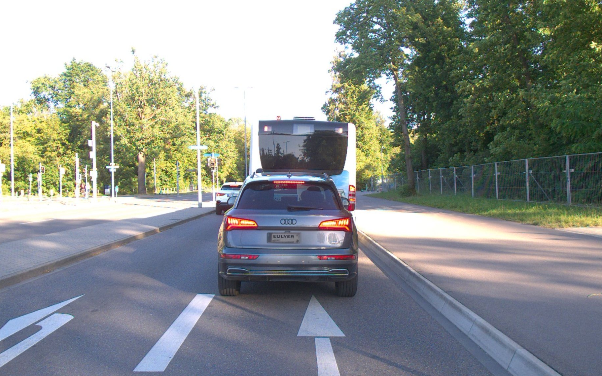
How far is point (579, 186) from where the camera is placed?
21759 millimetres

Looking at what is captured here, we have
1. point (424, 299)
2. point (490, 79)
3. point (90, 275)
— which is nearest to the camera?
point (424, 299)

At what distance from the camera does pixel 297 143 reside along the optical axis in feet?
40.5

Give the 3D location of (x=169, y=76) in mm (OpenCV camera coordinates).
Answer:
(-15756, -12745, 64141)

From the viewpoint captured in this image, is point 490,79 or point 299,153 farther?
point 490,79

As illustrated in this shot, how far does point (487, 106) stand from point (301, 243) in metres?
30.3

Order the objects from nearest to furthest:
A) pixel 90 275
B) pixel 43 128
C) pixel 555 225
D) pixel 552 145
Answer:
pixel 90 275 < pixel 555 225 < pixel 552 145 < pixel 43 128

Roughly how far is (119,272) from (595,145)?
57.4 feet

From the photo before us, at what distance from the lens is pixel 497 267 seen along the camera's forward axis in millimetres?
8420

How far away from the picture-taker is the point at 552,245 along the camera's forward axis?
1058 cm

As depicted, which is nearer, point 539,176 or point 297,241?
point 297,241

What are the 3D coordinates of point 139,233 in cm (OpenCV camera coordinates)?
(-448, 121, 1484)

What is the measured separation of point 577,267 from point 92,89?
80900 millimetres

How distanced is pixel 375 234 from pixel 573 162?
1369 cm

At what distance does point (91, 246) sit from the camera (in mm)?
11762

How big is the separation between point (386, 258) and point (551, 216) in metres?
7.76

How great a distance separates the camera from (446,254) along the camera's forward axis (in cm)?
997

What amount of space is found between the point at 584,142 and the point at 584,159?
2.33ft

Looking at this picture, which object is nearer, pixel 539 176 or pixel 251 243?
pixel 251 243

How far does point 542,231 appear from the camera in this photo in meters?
13.4

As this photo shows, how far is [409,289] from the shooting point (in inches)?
308

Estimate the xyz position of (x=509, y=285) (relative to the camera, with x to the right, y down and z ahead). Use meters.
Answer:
(2.74, 1.22, 7.02)

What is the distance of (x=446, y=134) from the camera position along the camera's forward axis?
3855 cm
